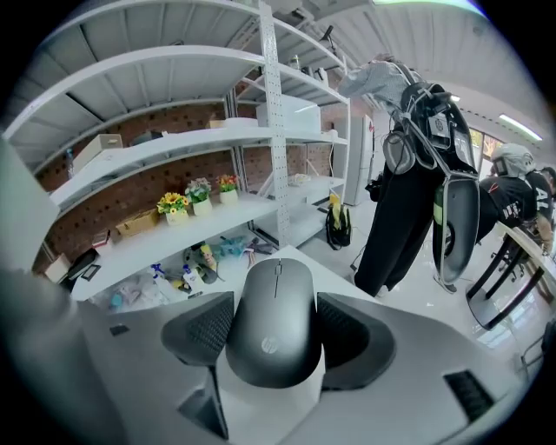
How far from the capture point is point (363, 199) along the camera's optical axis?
2306mm

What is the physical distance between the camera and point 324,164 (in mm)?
2089

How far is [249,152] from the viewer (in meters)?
1.216

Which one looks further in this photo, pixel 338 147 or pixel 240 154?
pixel 338 147

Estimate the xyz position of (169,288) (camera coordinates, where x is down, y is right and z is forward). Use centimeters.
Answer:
(39.3, -68.7, 65.7)

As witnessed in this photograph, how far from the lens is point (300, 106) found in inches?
28.68

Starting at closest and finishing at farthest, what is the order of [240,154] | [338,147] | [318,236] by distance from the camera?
[240,154]
[318,236]
[338,147]

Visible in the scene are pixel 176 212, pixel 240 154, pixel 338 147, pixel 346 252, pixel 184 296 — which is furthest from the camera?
pixel 338 147

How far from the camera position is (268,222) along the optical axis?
149.1 centimetres

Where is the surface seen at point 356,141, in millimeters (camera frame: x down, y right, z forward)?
(-1366, 1252, 1684)

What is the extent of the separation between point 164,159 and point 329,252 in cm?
161.2

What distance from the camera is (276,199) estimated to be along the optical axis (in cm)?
81.8

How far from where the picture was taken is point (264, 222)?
1496mm

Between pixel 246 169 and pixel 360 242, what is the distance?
1479 mm

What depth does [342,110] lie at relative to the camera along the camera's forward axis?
175.0cm

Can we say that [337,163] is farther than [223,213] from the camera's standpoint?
Yes

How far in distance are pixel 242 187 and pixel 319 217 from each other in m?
0.893

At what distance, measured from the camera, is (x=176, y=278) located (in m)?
0.816

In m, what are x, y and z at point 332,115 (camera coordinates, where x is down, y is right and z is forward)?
(-1.902, 0.927, 1.736)

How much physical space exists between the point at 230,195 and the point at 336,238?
1087 millimetres

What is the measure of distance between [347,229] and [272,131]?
1096 millimetres

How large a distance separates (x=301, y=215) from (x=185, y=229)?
119.4 cm
